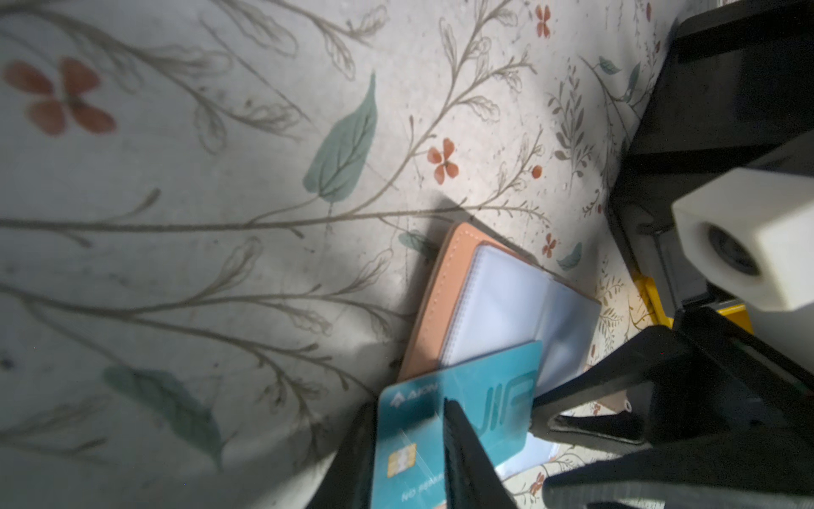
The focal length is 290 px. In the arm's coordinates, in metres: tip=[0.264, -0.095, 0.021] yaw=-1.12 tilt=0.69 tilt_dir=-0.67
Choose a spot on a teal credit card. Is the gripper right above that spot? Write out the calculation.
Teal credit card: pixel (485, 387)
Spot straight below the gripper: (406, 415)
Offset right in the picture: about 0.041 m
Offset up in the picture: about -0.005 m (as if seen from straight overhead; perspective puts the point's pixel above the landing spot)
Picture right, in the arm's axes = (cos(yaw), sin(yaw)) = (cos(-1.12), sin(-1.12)) = (0.436, -0.900)
Picture up, in the arm's axes = (-sin(yaw), cos(yaw)) = (0.900, 0.436)
Move = offset right * picture right + offset up * picture up = 0.041 * (0.436, -0.900) + (-0.005) * (0.900, 0.436) = (0.013, -0.039) m
Goal = tip + move = (0.264, -0.095) + (0.013, -0.039) = (0.277, -0.134) m
Distance to move = sqrt(0.013^2 + (-0.039)^2) = 0.041 m
Lined up (within 0.02 m)? 0.041 >= 0.02, so no
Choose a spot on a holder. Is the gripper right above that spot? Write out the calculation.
Holder: pixel (440, 300)
Spot straight below the gripper: (406, 415)
Offset right in the picture: about 0.016 m
Offset up in the picture: about 0.035 m
Picture right, in the arm's axes = (cos(yaw), sin(yaw)) = (cos(-1.12), sin(-1.12)) = (0.436, -0.900)
Picture up, in the arm's axes = (-sin(yaw), cos(yaw)) = (0.900, 0.436)
Move = offset right * picture right + offset up * picture up = 0.016 * (0.436, -0.900) + 0.035 * (0.900, 0.436) = (0.038, 0.001) m
Goal = tip + move = (0.264, -0.095) + (0.038, 0.001) = (0.302, -0.094) m
Distance to move = sqrt(0.038^2 + 0.001^2) = 0.038 m
Lined up (within 0.02 m)? 0.038 >= 0.02, so no
